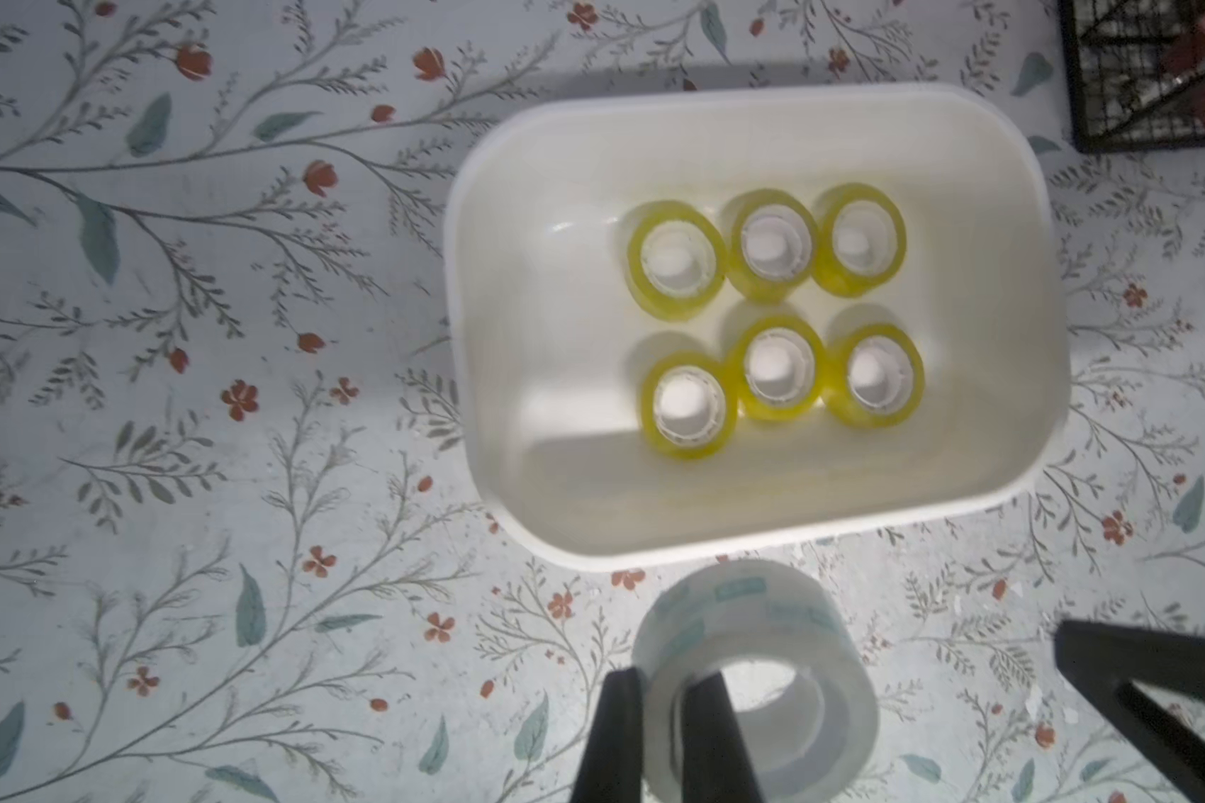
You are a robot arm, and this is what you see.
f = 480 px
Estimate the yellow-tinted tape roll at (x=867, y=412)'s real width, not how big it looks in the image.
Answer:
5.0 centimeters.
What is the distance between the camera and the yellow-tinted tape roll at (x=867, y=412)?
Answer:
23.9 centimeters.
